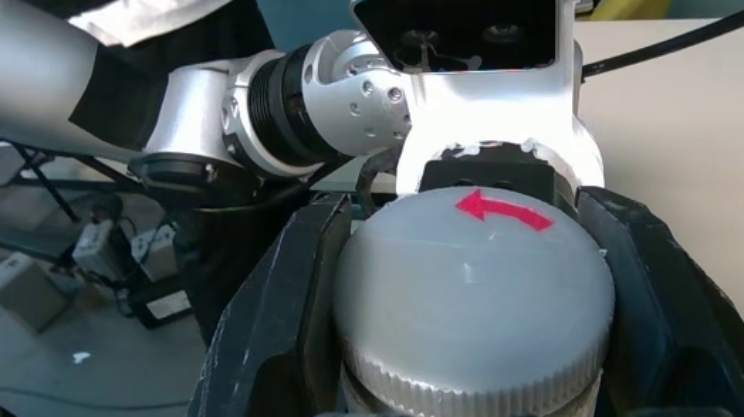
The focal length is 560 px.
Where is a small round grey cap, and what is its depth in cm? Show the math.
Pixel: (473, 311)
Opposite edges: (336, 299), (611, 315)
Span in pixels = sqrt((611 - 336)**2 + (315 - 299)**2) = 275 px
Actual span ~ 4.8 cm
Depth = focal length * actual span / span in pixels = 560 * 4.8 / 275 = 9.8 cm
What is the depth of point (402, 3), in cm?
12.6
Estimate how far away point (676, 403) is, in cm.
8.3
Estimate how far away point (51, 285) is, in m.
1.48
